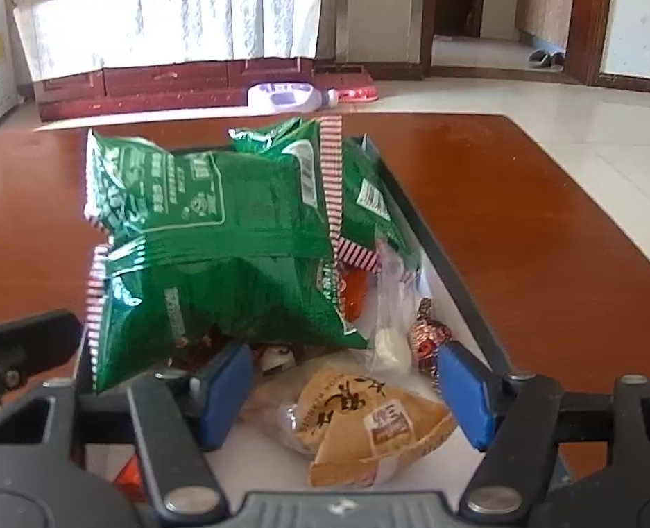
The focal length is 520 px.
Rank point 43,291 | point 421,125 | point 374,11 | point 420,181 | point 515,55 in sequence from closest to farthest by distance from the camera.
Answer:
1. point 43,291
2. point 420,181
3. point 421,125
4. point 374,11
5. point 515,55

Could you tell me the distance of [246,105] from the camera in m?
1.958

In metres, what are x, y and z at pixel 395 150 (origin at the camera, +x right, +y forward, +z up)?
(0.066, 0.478, 0.107)

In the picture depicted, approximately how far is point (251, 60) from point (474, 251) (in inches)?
68.51

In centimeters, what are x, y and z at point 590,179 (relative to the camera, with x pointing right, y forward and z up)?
(82.9, 144.6, 25.6)

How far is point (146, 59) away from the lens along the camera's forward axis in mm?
1817

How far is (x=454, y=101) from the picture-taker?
6.621 feet

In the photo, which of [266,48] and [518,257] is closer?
[518,257]

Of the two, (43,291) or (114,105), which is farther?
(114,105)

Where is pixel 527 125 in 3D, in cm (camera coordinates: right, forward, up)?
(77.0, 180.8, 52.0)

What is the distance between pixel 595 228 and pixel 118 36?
191.1 cm

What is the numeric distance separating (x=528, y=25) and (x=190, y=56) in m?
2.355

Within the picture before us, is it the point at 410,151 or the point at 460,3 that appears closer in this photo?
the point at 410,151

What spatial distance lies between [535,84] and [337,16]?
3.379 feet

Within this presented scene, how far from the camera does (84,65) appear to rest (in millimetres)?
1804

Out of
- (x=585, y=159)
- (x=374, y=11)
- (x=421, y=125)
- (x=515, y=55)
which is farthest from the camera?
(x=515, y=55)

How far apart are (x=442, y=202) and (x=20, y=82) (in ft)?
8.155

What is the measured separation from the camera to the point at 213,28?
1757 mm

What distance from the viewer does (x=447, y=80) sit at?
2.303 metres

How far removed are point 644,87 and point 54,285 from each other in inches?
119.59

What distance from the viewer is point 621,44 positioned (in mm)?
2247

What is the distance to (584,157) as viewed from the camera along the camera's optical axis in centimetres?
158.7

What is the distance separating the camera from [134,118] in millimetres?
1903
